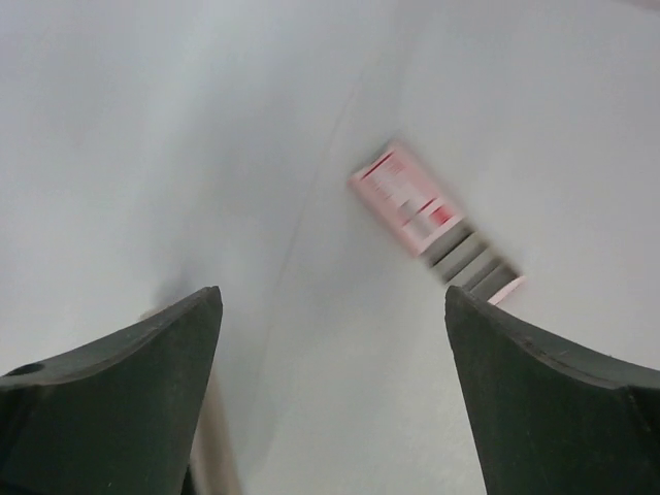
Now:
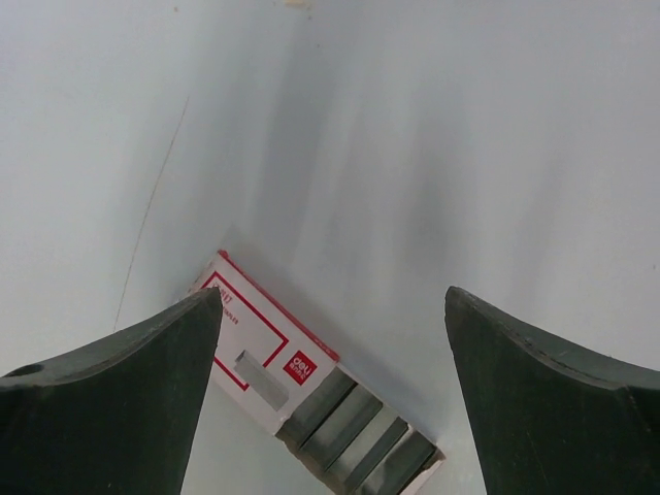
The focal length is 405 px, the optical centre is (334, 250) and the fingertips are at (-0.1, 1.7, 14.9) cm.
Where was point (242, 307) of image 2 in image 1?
[409, 175]
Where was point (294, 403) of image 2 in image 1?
[434, 237]
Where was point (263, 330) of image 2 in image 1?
[421, 189]
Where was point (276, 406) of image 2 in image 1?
[423, 237]
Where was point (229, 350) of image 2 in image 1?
[398, 198]
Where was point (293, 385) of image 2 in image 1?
[435, 225]
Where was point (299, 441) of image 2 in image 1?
[433, 262]
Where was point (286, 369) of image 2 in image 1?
[432, 215]
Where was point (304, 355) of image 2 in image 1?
[444, 208]
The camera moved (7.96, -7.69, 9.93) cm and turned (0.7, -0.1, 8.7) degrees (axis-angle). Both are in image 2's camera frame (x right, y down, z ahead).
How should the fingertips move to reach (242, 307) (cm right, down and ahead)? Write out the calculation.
Same point in image 1: (409, 175)
Lens distortion: small
Corrected for the turn = (409, 175) rotated by (-0.7, 0.1, -8.7) degrees = (398, 170)
Shift in x = 398 - 242 = 156 px
Pixels from centre = 398 - 334 = 64 px
Depth = (focal length * move right - pixels from centre * move ahead) / shift = (405 * 7.96 - 64 * 9.93) / 156 = (3223.8 - 635.52) / 156 = 2588.28 / 156 = 16.6 cm
Right of the camera = (x - centre x) * depth / focal length = (242 - 334) * 16.6 / 405 = -3.8 cm
Down from the camera = (y - centre y) * depth / focal length = (307 - 250) * 16.6 / 405 = 2.3 cm
From the fingertips = (right, down, depth) - fingertips = (-3.8, 2.3, 16.6) - (-0.1, 1.7, 14.9) = (-3.7, 0.6, 1.7) cm
Would the fingertips close on that exact spot? maybe
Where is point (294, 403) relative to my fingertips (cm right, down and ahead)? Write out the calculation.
Same point in image 1: (434, 237)
Lens distortion: small
Corrected for the turn = (434, 237) rotated by (-0.7, 0.1, -8.7) degrees = (432, 227)
Shift in y = 227 - 403 = -176 px
Pixels from centre = 227 - 250 = -23 px
Depth = (focal length * move down - pixels from centre * move ahead) / shift = (405 * (-7.69) - (-23) * 9.93) / (-176) = (-3114.45 - (-228.39)) / (-176) = -2886.06 / (-176) = 16.4 cm
Right of the camera = (x - centre x) * depth / focal length = (294 - 334) * 16.4 / 405 = -1.6 cm
Down from the camera = (y - centre y) * depth / focal length = (403 - 250) * 16.4 / 405 = 6.2 cm
From the fingertips = (right, down, depth) - fingertips = (-1.6, 6.2, 16.4) - (-0.1, 1.7, 14.9) = (-1.5, 4.5, 1.5) cm
Would the fingertips close on that exact spot? no
